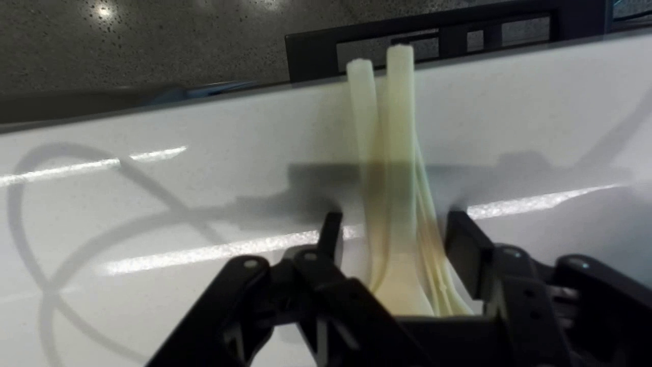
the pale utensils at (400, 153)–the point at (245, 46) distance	34.9 inches
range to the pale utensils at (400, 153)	5.6 inches
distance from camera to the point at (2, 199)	6.2 inches
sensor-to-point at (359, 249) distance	6.5 inches
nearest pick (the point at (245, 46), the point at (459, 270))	the point at (459, 270)
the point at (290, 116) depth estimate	5.8 inches
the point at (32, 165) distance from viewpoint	6.0 inches
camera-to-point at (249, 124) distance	5.9 inches
